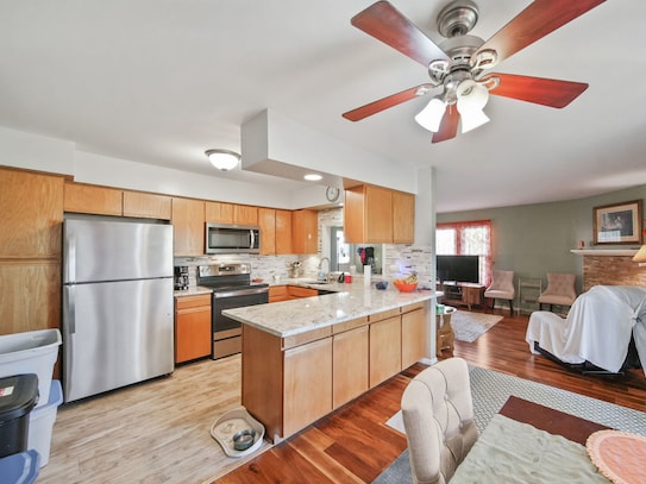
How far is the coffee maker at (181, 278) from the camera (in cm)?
372.0
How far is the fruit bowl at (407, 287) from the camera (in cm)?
331.3
